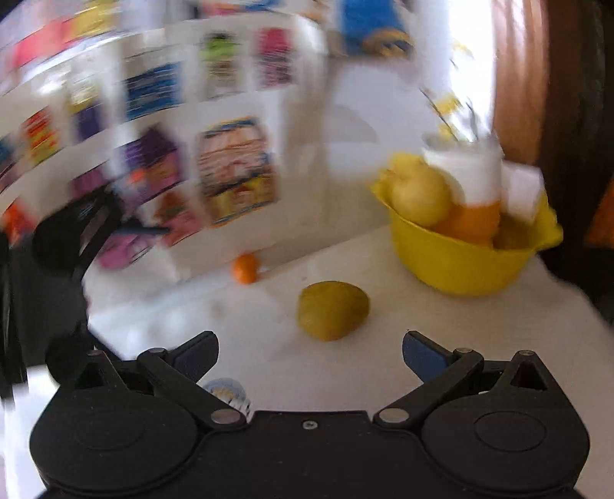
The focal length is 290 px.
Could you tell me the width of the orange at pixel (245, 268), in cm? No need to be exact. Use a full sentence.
The width across the orange at pixel (245, 268) works out to 3 cm.
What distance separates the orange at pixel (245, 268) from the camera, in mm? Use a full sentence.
The camera is separated from the orange at pixel (245, 268) by 318 mm.
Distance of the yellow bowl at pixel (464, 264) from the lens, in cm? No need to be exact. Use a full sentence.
In camera coordinates, the yellow bowl at pixel (464, 264) has a depth of 23 cm.
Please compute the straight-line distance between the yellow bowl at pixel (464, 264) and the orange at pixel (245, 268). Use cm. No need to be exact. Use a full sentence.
The distance from the yellow bowl at pixel (464, 264) to the orange at pixel (245, 268) is 23 cm.
